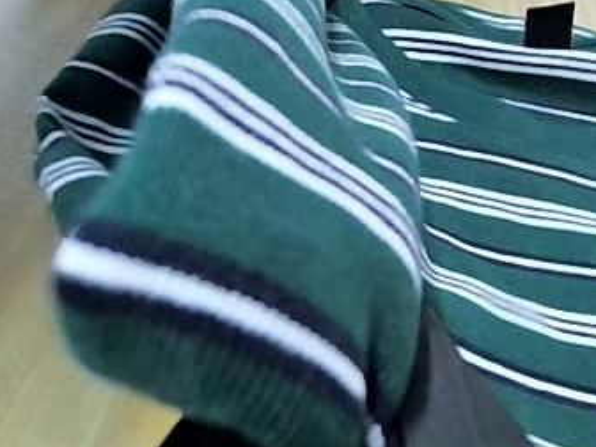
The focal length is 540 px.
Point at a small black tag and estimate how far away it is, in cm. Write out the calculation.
Location: (550, 22)
Opposite edges: (525, 24), (572, 24)
Size in the image = 572 - 525 = 47 px
Physical size ≈ 1.9 cm
Distance from the camera = focal length × physical size / size in the image = 540 × 1.9 / 47 = 21.8 cm
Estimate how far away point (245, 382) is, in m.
0.057
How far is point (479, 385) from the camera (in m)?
0.070
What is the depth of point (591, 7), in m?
0.258
